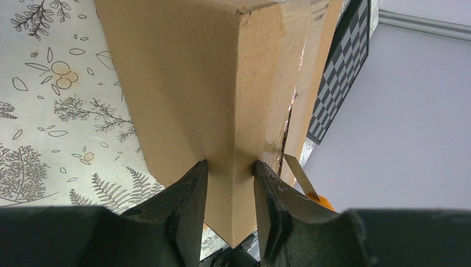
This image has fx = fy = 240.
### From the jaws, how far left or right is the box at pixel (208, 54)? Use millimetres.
9 left

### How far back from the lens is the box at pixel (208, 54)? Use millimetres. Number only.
94

